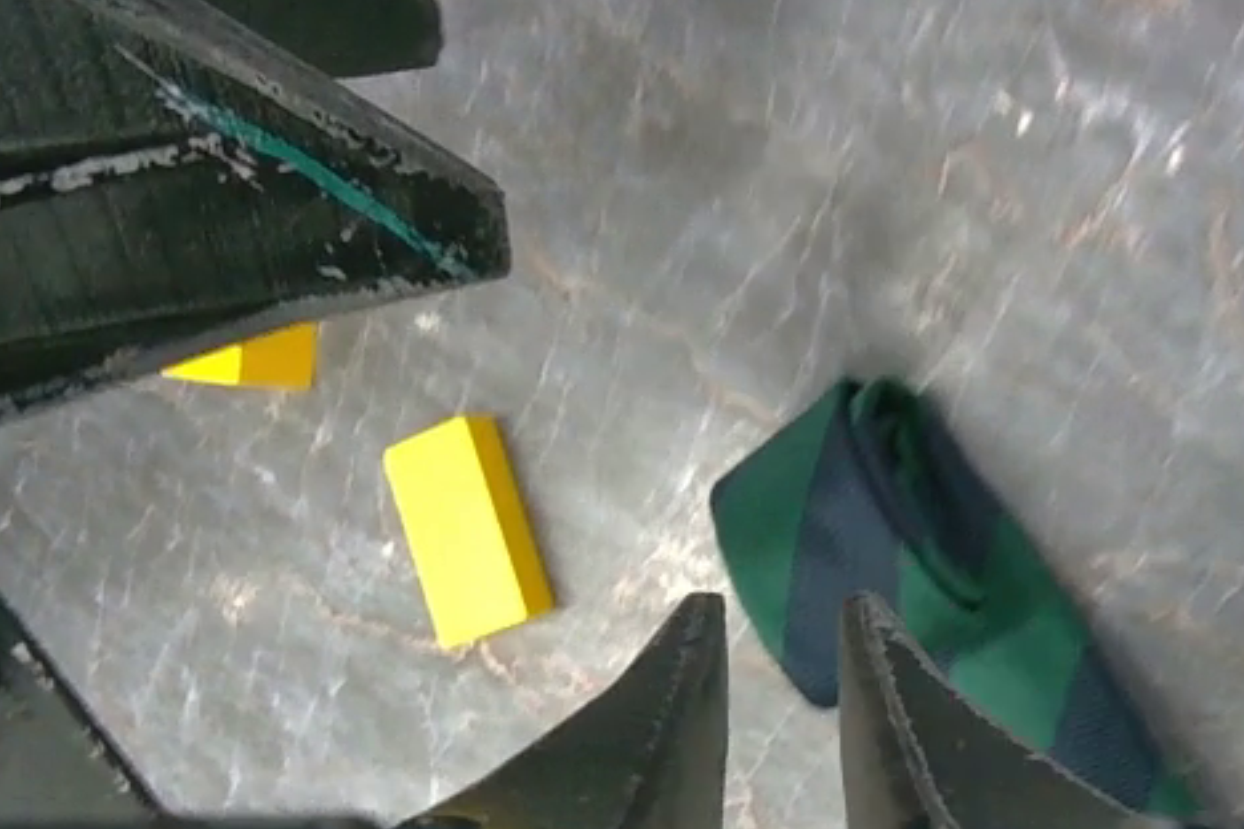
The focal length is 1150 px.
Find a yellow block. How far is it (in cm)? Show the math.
Position in the image: (450, 482)
Edges: (436, 430), (498, 630)
Size in pixels = √((498 − 436)² + (630 − 430)²) = 209 px
Physical size ≈ 5.0 cm
Distance from the camera = focal length × physical size / size in pixels = 1150 × 5.0 / 209 = 27.5 cm
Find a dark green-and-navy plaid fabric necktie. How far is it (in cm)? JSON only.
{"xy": [859, 508], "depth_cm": 20.6}
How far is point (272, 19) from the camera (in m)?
0.200
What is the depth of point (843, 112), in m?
0.249
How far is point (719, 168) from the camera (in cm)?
25.9
